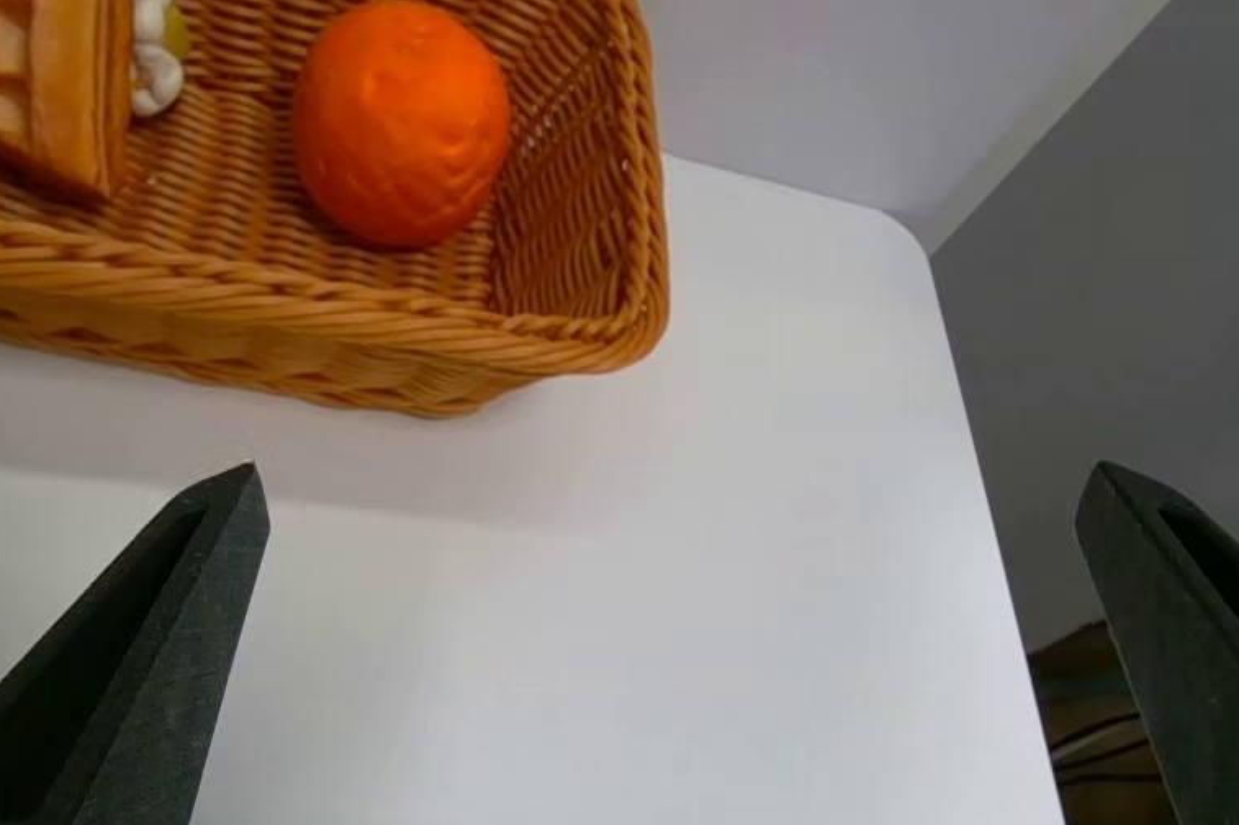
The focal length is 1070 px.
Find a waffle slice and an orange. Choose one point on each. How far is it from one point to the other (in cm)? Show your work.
Waffle slice: pixel (12, 10), depth ~ 31.9 cm
Orange: pixel (405, 97), depth ~ 33.6 cm
Offset across the image ~ 11.8 cm
Depth offset = 33.6 - 31.9 = 1.7 cm
Total distance = sqrt(offset across the image**2 + depth offset**2) = sqrt(11.8**2 + 1.7**2) = 11.9 cm
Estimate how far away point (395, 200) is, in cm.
35.3
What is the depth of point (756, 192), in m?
0.50
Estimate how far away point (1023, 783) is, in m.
0.40
